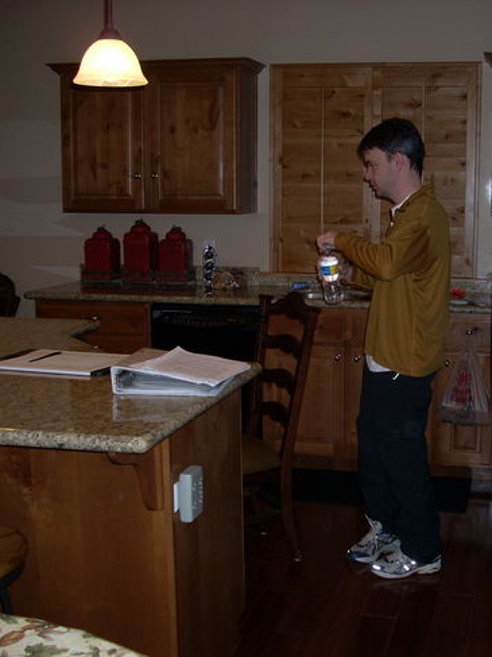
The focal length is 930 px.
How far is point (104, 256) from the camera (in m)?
5.105
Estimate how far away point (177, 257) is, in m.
5.073
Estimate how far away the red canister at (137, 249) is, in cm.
515.4
